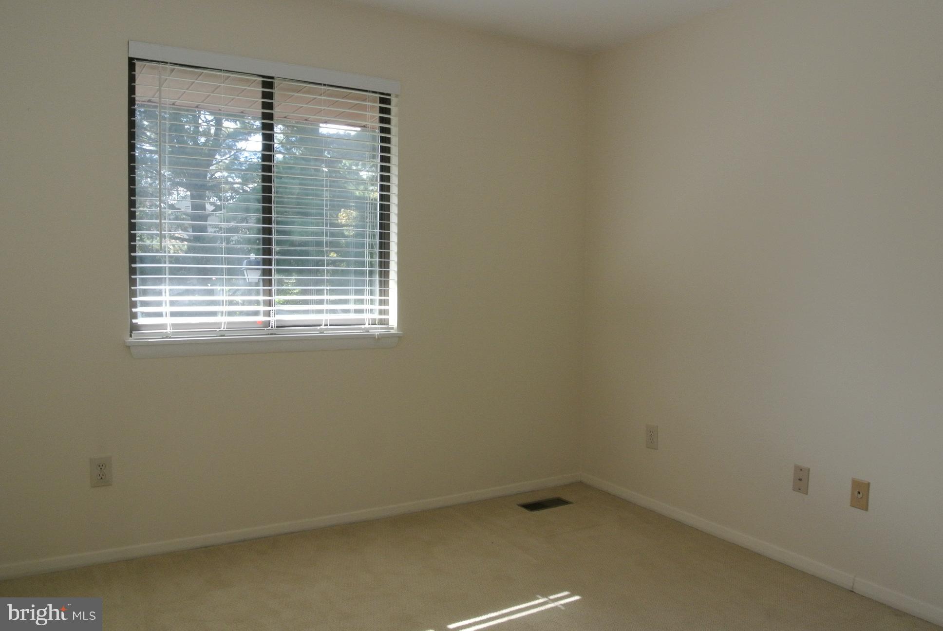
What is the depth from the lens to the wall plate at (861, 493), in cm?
271.7
